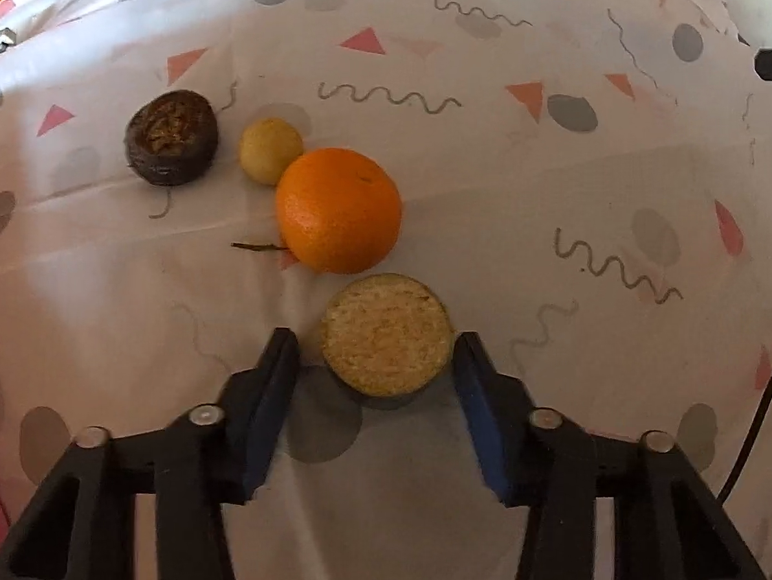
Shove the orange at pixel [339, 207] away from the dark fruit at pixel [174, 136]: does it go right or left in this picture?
right
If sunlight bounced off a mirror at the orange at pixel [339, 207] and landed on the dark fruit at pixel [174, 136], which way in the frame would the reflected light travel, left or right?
left
